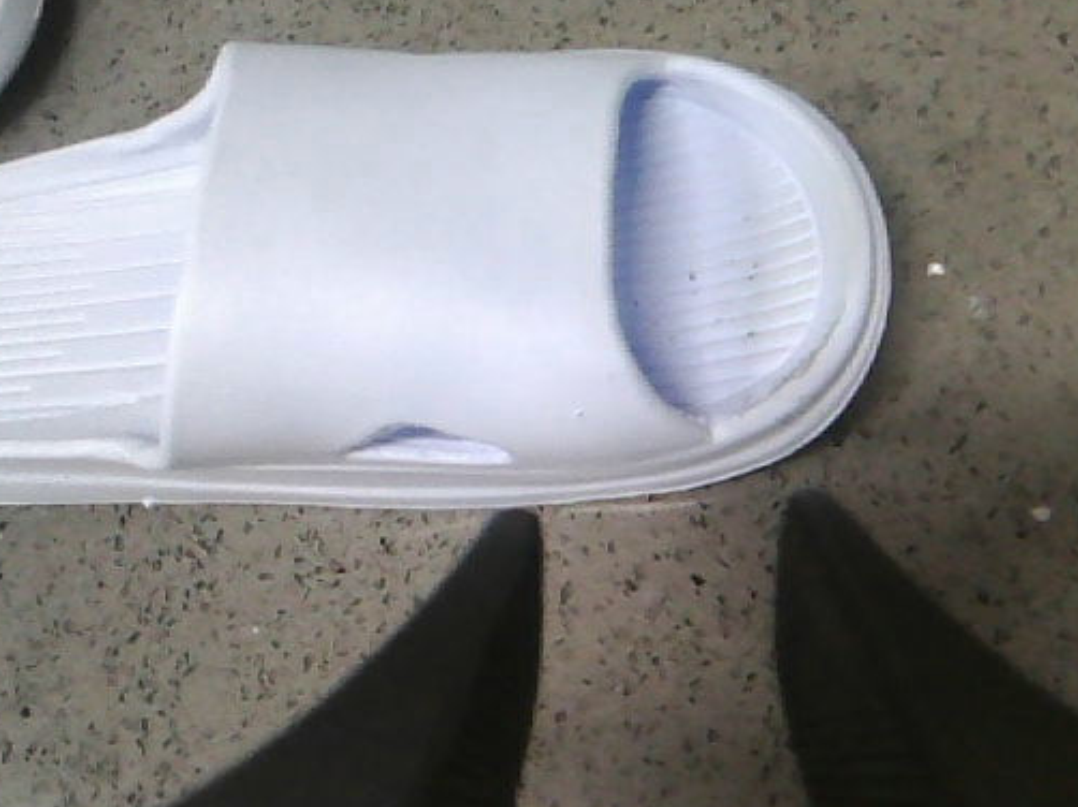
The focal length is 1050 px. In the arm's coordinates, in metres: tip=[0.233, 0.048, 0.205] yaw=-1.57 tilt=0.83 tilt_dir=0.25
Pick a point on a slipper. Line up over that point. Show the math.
Slipper: pixel (370, 277)
Where the gripper would land: (795, 659)
Gap right in the image ≈ -0.061 m
Gap up in the image ≈ 0.061 m
Image right, in the arm's axes = (cos(yaw), sin(yaw)) = (cos(-1.57), sin(-1.57)) = (0.001, -1.000)
Image up, in the arm's axes = (-sin(yaw), cos(yaw)) = (1.000, 0.001)
Move = gap right × image right + gap up × image up = -0.061 × (0.001, -1.000) + 0.061 × (1.000, 0.001) = (0.061, 0.061) m
New position = tip + move = (0.233, 0.048) + (0.061, 0.061) = (0.294, 0.109) m
Length of the move = √(0.061² + 0.061²) = 0.086 m
Already lined up (within 0.02 m)? 0.086 ≥ 0.02, so no
